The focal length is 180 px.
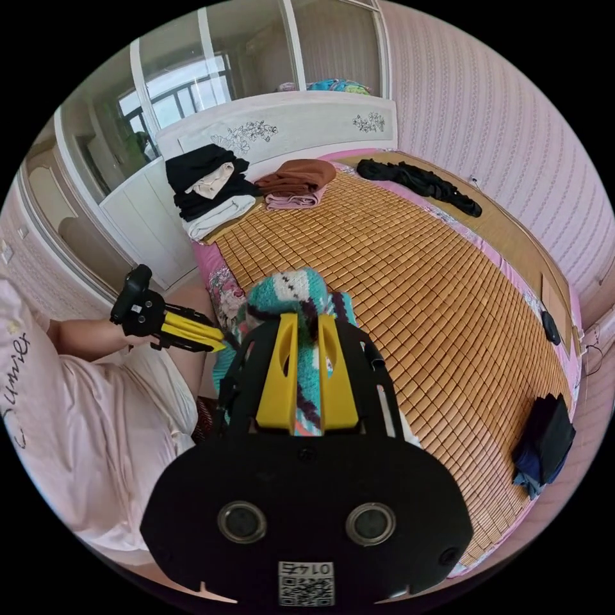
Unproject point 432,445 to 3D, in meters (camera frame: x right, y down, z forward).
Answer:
(0.262, 0.278, 0.262)

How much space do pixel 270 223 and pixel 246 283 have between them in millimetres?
294

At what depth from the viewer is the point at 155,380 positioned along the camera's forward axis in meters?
0.279

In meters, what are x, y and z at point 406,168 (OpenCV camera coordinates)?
(0.586, -0.872, 0.770)

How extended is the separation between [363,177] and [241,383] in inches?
44.65

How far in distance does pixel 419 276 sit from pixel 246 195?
0.688m

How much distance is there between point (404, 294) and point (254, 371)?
0.473m

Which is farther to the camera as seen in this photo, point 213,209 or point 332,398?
point 213,209

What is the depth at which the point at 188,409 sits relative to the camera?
30.2 centimetres

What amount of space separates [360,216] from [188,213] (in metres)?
0.668

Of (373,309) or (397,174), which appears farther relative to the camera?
(397,174)

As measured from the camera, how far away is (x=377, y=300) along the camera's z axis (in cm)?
44.2

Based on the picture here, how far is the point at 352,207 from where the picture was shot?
646 millimetres

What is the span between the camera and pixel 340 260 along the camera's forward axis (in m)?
0.512

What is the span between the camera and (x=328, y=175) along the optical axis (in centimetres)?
62.5

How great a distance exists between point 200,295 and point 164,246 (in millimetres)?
934

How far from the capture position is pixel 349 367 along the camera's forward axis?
3.09 inches

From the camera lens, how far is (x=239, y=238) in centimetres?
60.7

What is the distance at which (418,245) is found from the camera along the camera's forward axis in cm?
52.6

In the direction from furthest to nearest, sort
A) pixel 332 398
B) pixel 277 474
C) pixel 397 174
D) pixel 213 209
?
pixel 397 174 → pixel 213 209 → pixel 332 398 → pixel 277 474

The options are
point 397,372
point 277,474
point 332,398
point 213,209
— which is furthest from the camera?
point 213,209

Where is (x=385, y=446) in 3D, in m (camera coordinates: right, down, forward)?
(0.024, 0.042, 0.044)

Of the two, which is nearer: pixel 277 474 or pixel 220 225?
pixel 277 474
